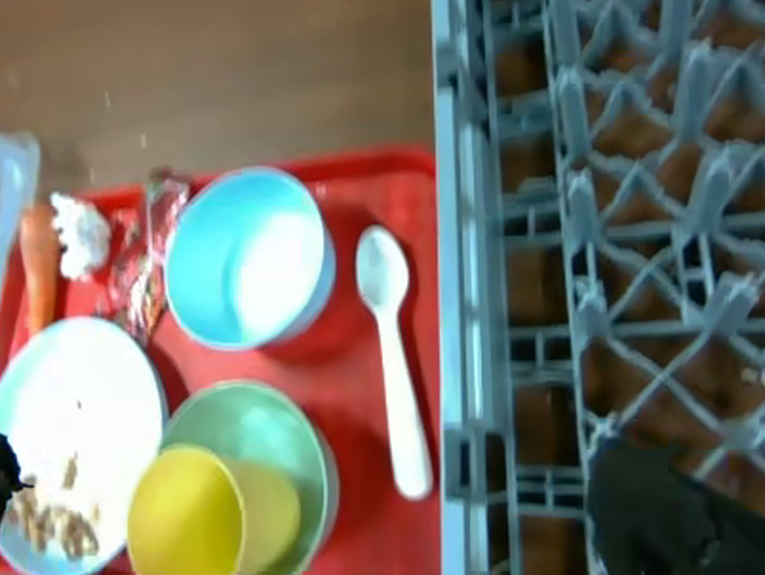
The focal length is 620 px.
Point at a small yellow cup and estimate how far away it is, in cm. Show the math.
Location: (215, 507)
Opposite edges: (130, 515), (299, 515)
Size in pixels = 299 - 130 = 169 px
Real size ≈ 9.0 cm
Distance = focal length · real size / size in pixels = 620 · 9.0 / 169 = 33.0 cm
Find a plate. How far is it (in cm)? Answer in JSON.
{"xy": [77, 404], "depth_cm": 47.3}
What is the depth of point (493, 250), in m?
0.339
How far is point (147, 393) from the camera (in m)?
0.445
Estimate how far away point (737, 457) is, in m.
0.285
